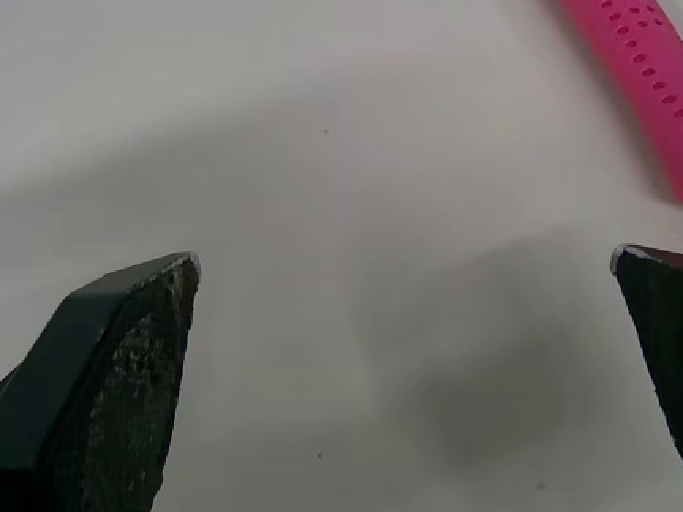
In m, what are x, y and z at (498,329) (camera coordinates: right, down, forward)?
(0.030, 0.014, 0.119)

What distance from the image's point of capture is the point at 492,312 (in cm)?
12.0

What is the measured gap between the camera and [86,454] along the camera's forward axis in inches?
2.47

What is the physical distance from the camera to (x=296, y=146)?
0.139m

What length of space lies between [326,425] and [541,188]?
6.6 centimetres

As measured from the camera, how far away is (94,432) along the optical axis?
2.54 inches

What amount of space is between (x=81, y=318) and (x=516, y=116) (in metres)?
0.105

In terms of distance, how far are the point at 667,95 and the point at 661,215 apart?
0.086ft

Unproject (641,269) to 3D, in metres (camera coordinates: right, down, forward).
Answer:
(0.045, 0.002, 0.093)

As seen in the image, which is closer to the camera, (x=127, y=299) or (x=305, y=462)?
(x=127, y=299)

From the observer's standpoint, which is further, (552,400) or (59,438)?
(552,400)

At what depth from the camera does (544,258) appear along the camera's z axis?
4.90 inches

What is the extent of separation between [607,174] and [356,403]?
72mm

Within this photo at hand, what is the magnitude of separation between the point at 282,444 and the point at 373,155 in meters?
0.063

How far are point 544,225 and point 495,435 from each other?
0.043 m

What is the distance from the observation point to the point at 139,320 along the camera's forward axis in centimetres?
7.8

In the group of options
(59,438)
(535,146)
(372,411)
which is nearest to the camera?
(59,438)

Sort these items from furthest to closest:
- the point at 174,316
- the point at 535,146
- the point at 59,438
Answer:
the point at 535,146 > the point at 174,316 > the point at 59,438

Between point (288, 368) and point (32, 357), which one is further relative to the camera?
point (288, 368)

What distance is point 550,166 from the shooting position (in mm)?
134

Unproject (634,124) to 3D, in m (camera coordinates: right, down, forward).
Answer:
(0.067, -0.030, 0.139)

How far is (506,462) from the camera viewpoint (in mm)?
109

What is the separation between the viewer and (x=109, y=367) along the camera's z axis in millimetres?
68
